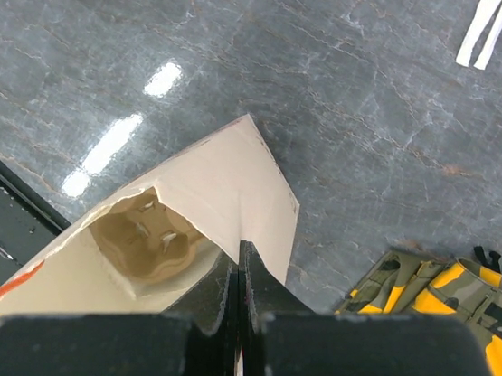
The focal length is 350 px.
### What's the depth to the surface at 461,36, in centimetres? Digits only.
39.9

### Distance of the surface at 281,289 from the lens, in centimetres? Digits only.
9.2

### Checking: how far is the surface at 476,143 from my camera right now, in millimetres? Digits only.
415

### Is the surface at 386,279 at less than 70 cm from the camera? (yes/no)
Yes.

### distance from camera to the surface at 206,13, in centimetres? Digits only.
39.8

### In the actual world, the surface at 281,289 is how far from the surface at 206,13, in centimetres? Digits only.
38.3

